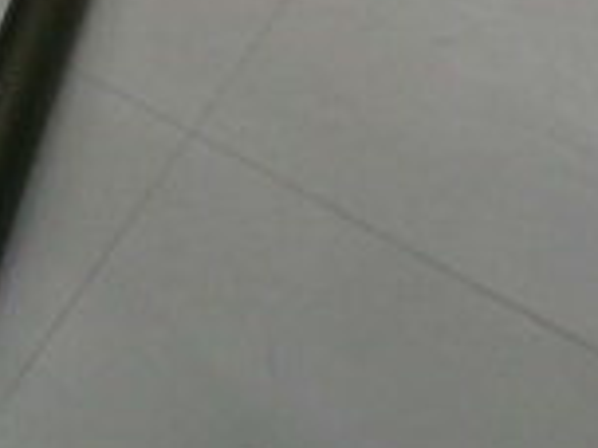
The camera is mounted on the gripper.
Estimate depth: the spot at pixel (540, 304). Approximately 19.4 centimeters.
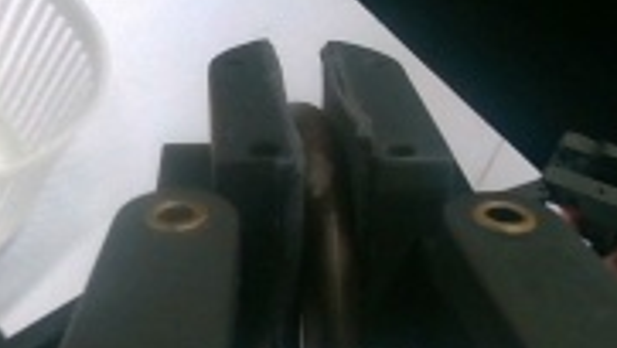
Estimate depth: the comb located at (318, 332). Approximately 9.2 centimeters.
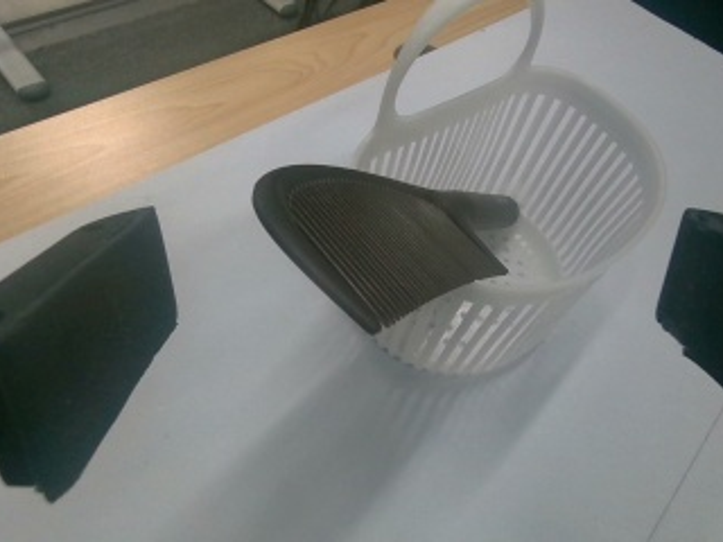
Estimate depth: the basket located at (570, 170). Approximately 24.4 centimeters.
